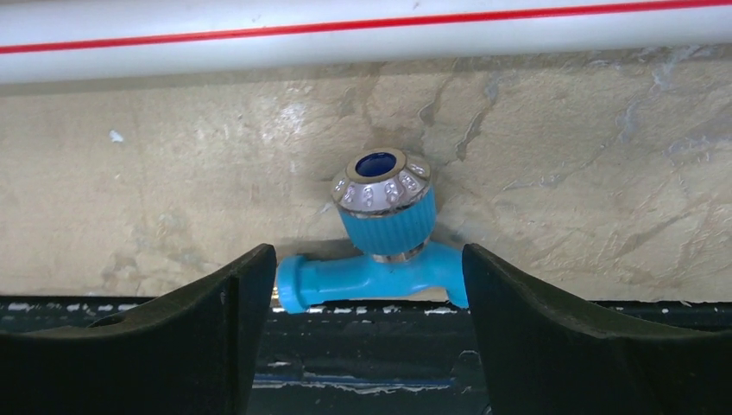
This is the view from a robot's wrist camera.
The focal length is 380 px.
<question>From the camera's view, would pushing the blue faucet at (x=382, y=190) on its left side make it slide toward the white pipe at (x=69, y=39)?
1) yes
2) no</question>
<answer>2</answer>
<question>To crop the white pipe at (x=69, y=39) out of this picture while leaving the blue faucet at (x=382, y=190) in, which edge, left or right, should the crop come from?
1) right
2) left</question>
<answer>2</answer>
